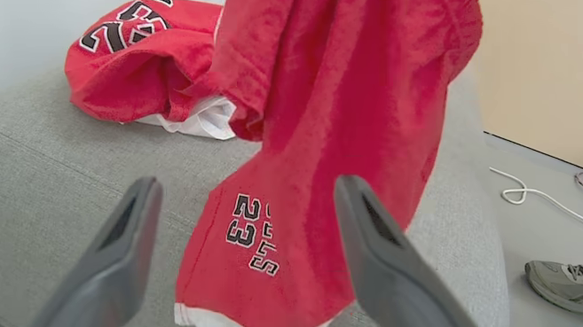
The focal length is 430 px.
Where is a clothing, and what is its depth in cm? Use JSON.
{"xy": [349, 30], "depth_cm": 20.3}
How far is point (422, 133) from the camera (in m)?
0.21
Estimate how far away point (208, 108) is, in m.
0.41
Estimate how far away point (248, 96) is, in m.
0.22
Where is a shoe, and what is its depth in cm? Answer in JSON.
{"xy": [558, 280], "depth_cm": 84.2}
